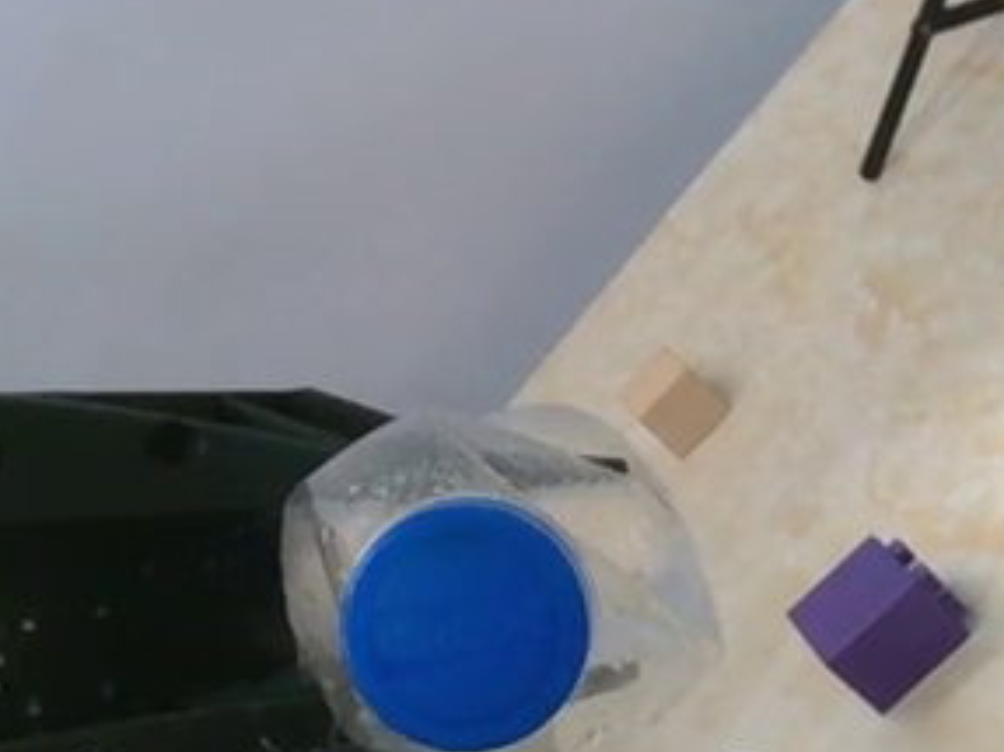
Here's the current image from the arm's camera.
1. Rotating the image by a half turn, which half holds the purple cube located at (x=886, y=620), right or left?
left
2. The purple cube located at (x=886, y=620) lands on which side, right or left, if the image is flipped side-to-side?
left
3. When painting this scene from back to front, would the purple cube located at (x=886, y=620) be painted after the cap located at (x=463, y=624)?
no
